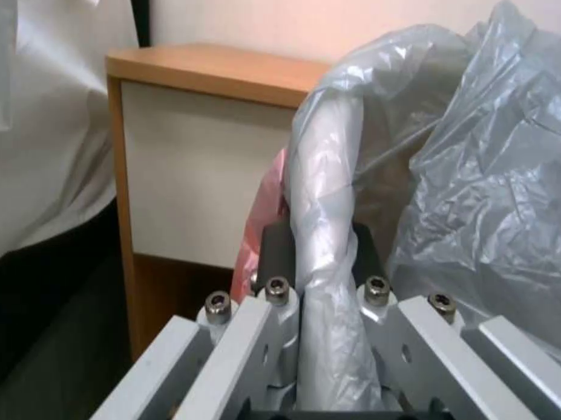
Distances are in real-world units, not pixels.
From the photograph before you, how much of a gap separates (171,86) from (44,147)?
144 millimetres

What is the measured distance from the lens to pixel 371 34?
0.55 m

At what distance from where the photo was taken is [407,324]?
81 millimetres

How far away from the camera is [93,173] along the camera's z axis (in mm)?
370

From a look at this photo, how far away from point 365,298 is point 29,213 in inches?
13.37

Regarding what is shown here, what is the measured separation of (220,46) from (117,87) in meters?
0.31

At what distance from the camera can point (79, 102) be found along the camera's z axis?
33.7 centimetres

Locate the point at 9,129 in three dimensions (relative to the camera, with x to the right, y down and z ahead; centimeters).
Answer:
(-23.8, -5.4, 26.0)

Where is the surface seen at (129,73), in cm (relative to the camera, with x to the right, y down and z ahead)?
(-13.7, -9.4, 27.0)

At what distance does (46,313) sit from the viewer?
1.238ft

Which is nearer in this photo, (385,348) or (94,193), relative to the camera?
(385,348)

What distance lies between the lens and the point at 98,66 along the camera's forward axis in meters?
0.36

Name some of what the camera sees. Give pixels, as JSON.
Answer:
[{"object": "garbage bag", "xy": [331, 223]}]

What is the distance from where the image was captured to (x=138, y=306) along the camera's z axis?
38.7 cm

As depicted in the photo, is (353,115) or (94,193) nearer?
(353,115)

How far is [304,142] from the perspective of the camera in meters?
0.12

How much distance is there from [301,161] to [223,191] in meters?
0.21

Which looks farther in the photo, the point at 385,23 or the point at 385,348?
the point at 385,23
